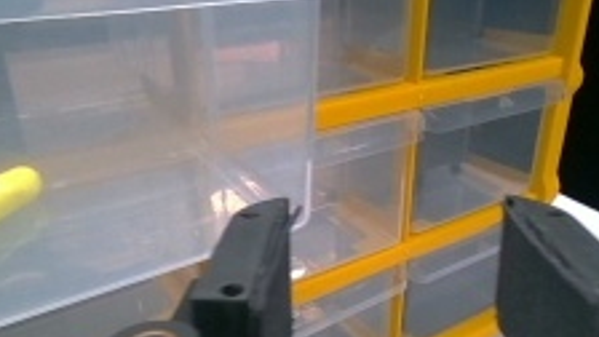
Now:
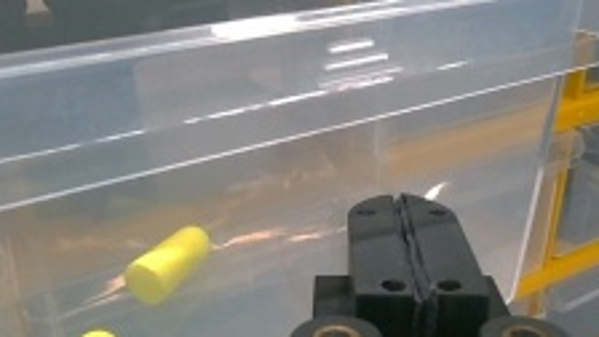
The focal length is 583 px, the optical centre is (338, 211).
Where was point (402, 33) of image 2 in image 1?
out of view
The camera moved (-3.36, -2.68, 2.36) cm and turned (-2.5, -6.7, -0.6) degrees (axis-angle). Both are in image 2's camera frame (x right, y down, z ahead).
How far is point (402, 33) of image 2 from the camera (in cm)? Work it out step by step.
Match in image 1: out of view, so can't triangulate
Depth ≈ 6.5 cm
